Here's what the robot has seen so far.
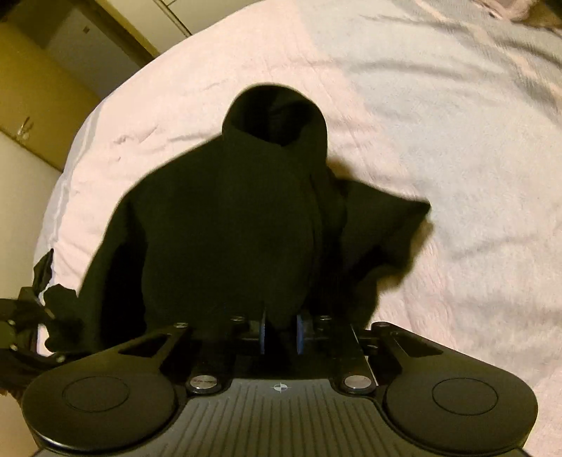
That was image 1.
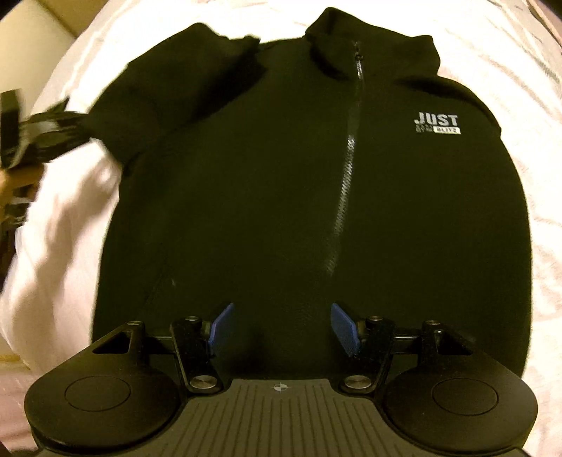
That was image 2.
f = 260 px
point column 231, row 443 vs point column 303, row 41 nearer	Point column 231, row 443
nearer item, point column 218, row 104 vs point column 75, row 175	Point column 218, row 104
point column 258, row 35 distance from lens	323 millimetres
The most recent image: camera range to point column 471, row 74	248 millimetres
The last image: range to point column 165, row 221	250 millimetres
